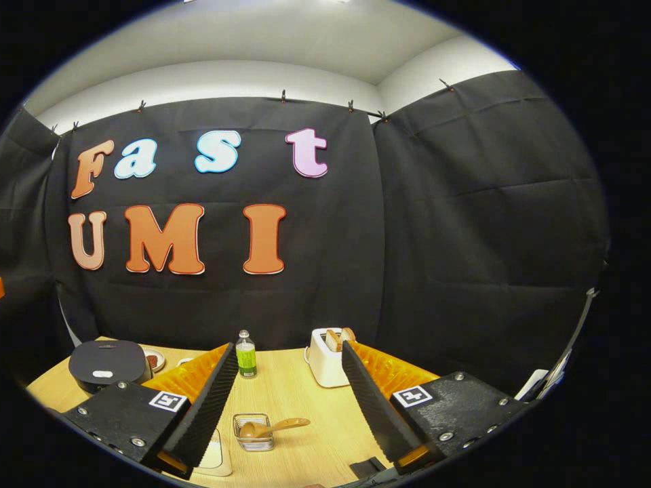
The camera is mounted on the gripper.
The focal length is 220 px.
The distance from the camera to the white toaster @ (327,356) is 54 centimeters.
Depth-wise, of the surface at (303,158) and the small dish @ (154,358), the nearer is the small dish @ (154,358).
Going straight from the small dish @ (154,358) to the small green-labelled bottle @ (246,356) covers 42 centimeters.
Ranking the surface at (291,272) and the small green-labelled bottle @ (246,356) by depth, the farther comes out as the surface at (291,272).
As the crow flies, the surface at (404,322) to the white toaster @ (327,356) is 54 centimeters.
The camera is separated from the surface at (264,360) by 71 centimeters.
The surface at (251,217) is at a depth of 84 centimeters.
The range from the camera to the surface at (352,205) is 101 centimeters.
